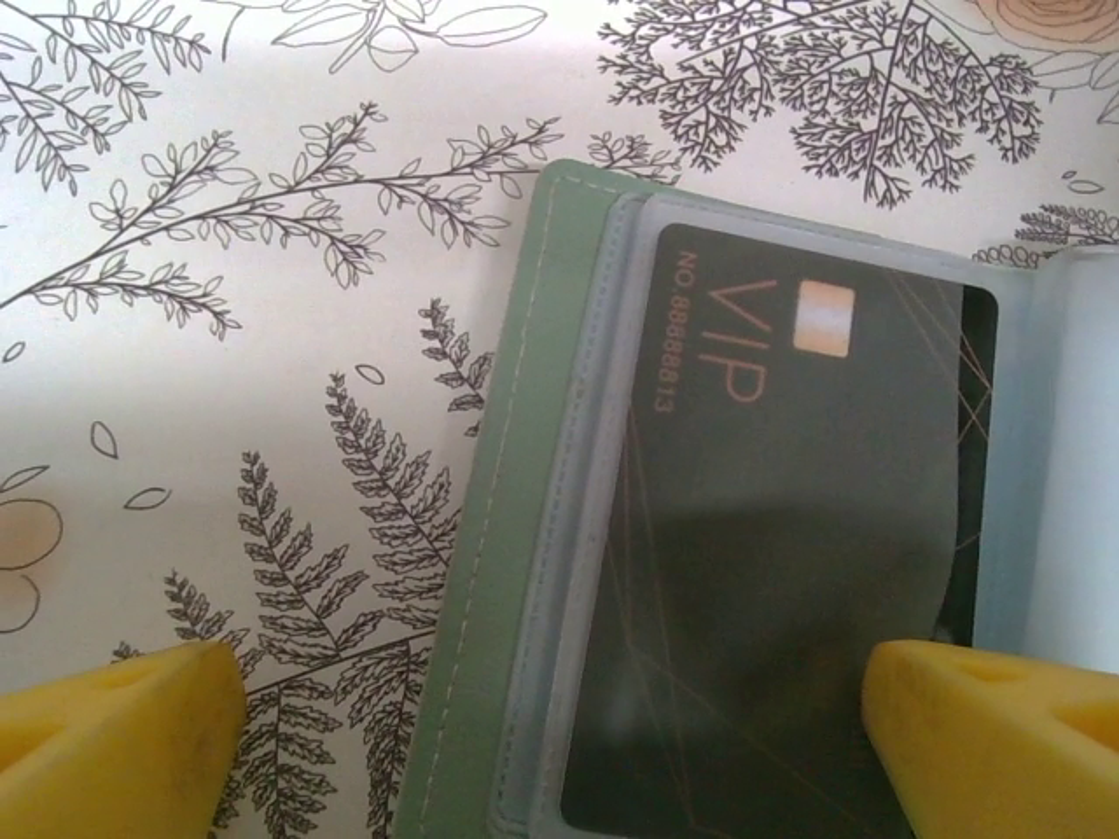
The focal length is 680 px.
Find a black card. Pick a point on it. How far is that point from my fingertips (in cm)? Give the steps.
Where the fingertips would meet: pixel (578, 669), depth ~ 9.4 cm
Black card: pixel (794, 502), depth ~ 9.6 cm
Ahead = object depth - fingertip depth = 9.6 - 9.4 = 0.2 cm
Right of the fingertips ~ 3.1 cm
Down from the fingertips ~ -2.3 cm
Total distance = sqrt(ahead**2 + right**2 + down**2) = sqrt(0.2**2 + 3.1**2 + (-2.3)**2) = 3.9 cm
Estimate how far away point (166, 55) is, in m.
0.12
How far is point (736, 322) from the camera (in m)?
0.10
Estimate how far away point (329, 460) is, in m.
0.11
